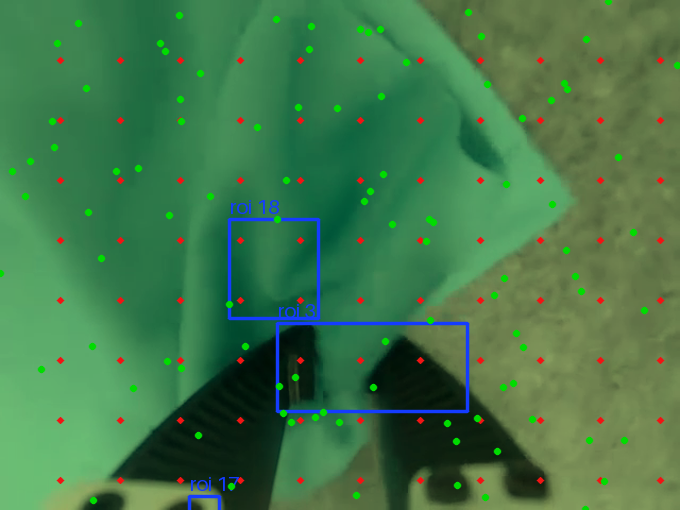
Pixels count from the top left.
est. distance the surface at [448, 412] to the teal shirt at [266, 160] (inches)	2.5
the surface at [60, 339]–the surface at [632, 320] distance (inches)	5.7
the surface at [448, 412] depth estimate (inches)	3.7
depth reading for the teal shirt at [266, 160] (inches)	4.1
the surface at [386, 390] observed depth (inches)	4.2
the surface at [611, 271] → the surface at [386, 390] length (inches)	2.4
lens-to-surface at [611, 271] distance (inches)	4.6
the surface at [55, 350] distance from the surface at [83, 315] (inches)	0.6
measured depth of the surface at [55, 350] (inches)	5.0
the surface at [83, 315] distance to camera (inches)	4.8
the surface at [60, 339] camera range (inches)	4.9
